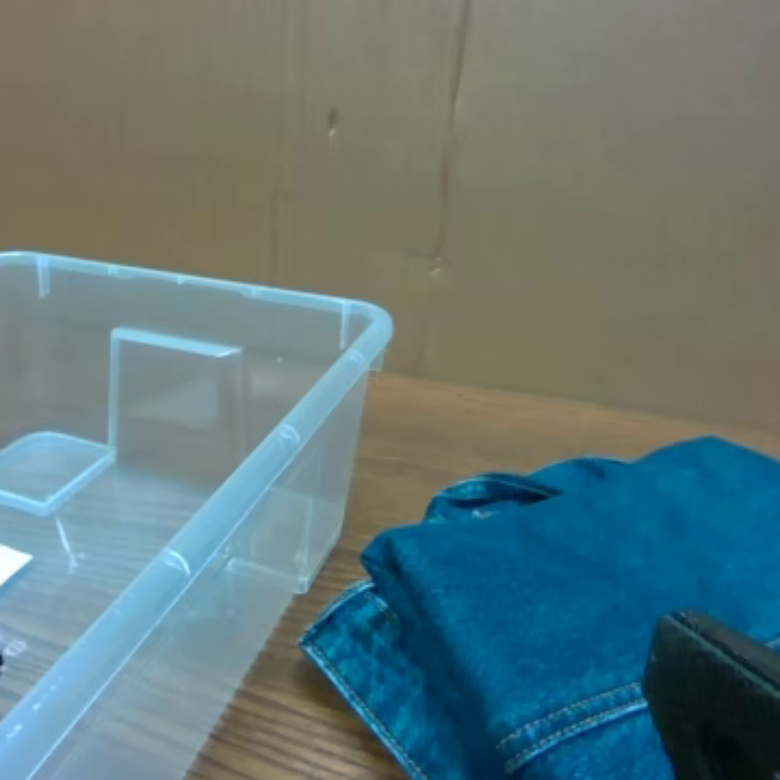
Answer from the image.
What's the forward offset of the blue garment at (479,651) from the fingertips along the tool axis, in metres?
Close to 0.117 m.

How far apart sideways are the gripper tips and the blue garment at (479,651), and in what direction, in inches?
Estimate: 2.2 in right.

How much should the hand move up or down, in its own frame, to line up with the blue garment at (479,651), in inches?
You'd move 4.7 in down.

